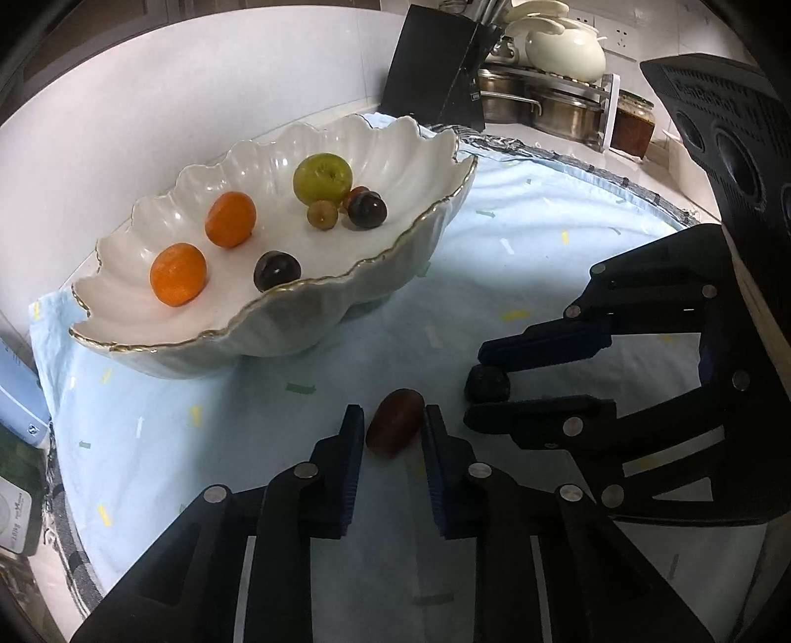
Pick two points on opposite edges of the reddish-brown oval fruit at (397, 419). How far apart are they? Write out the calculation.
Real size ≈ 3.1 cm
Edges: (380, 458), (412, 389)
Apparent size = √((412 - 380)² + (458 - 389)²) = 76 px
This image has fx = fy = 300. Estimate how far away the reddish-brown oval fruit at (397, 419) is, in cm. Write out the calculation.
Distance from the camera = focal length · real size / apparent size = 300 · 3.1 / 76 = 12.2 cm
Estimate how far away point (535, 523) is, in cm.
6.2
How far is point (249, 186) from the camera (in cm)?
25.0
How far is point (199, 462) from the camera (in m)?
0.116
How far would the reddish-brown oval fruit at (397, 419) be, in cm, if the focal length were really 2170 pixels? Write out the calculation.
Distance from the camera = focal length · real size / apparent size = 2170 · 3.1 / 76 = 88.5 cm
